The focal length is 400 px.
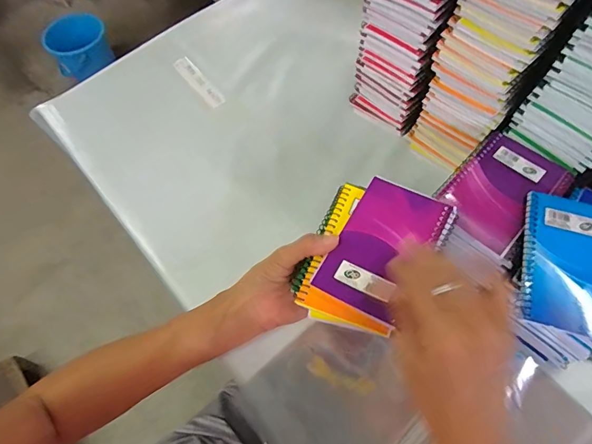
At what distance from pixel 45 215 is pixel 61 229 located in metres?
0.10

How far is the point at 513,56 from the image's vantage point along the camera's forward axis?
1.270ft

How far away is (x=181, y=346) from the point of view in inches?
14.78

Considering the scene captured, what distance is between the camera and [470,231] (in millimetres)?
385

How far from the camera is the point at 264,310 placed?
376mm

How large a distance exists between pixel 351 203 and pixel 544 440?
0.936ft

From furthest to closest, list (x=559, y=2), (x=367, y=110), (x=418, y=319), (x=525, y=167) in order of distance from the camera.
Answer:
1. (x=367, y=110)
2. (x=525, y=167)
3. (x=559, y=2)
4. (x=418, y=319)

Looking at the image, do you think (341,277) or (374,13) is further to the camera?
(374,13)

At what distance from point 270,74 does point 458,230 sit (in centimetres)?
41.3

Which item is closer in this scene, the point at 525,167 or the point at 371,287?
the point at 371,287

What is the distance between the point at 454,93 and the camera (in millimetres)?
465

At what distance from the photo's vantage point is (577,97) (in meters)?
0.38

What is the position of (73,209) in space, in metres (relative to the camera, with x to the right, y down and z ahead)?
(-0.888, -0.051, 1.614)

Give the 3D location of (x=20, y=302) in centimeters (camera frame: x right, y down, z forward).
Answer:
(-100.0, 29.3, 147.4)

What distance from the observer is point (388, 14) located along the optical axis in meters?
0.46

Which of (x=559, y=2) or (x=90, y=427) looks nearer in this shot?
(x=559, y=2)

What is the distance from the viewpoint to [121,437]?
49.13 inches

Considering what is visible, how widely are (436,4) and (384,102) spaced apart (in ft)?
0.55

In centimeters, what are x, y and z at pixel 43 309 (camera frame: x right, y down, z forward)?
(-91.8, 32.0, 147.4)

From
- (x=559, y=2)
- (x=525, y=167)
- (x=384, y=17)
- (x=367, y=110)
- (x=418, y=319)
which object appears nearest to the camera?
(x=418, y=319)

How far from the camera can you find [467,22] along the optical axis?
0.40m

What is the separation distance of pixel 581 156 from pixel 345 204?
0.25 metres

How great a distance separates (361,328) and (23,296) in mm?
1567
